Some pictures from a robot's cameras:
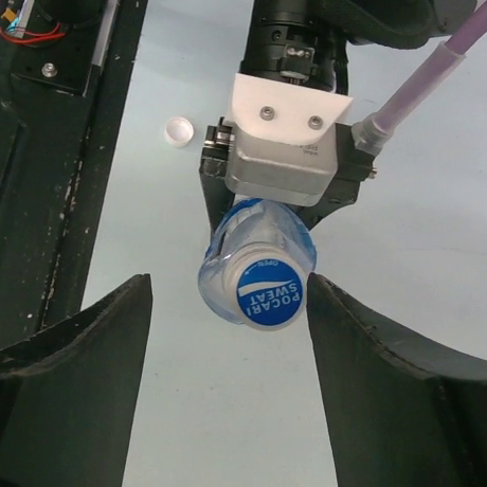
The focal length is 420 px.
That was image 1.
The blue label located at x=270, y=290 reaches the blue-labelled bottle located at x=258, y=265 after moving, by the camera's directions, 0.2 inches to the left, 0.4 inches up and 0.0 inches forward.
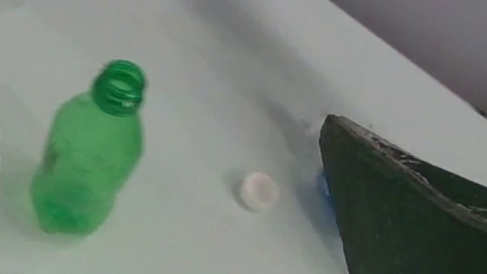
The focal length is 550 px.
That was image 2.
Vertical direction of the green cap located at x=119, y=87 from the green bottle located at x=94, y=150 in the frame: up
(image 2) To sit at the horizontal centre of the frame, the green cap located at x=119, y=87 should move right.
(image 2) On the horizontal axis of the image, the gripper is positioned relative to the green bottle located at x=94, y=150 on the right.
